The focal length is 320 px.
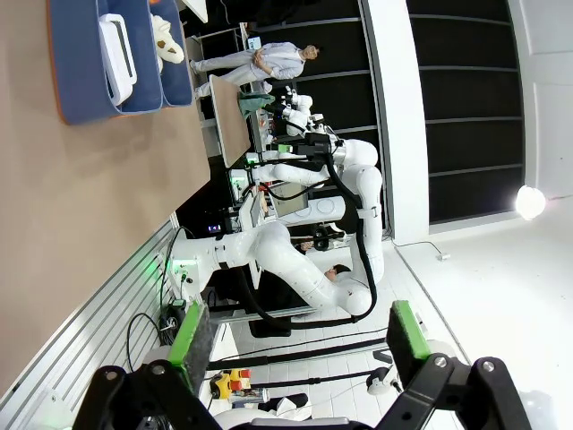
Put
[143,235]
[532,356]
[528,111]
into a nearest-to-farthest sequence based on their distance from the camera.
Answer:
[143,235]
[532,356]
[528,111]

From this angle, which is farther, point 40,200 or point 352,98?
point 352,98

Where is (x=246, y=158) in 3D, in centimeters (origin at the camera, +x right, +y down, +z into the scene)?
(-32.2, -51.1, 264.0)

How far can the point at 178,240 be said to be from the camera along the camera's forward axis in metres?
1.073

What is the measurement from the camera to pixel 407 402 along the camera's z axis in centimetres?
7.9

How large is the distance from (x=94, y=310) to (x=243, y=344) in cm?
268.8

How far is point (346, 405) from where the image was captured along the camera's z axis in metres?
2.189

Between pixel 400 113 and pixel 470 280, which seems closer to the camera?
pixel 470 280

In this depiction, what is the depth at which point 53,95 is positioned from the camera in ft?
1.140

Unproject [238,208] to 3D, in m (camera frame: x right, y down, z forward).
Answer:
(-0.339, -0.084, 2.321)

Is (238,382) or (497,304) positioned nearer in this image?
(238,382)

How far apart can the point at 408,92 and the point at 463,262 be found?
2.209 m

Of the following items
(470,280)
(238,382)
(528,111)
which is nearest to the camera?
(238,382)

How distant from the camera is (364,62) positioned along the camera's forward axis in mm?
3731

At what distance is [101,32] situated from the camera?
1.162ft

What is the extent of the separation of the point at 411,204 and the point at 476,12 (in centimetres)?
292.6

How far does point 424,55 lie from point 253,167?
2.818 metres

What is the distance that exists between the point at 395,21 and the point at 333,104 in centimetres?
138.1

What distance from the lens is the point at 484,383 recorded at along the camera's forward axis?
79 millimetres

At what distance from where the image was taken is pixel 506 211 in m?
4.159

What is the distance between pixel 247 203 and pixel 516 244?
135.54 inches

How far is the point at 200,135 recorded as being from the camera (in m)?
1.073

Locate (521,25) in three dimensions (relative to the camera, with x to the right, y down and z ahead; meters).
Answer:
(3.240, -2.667, 2.991)
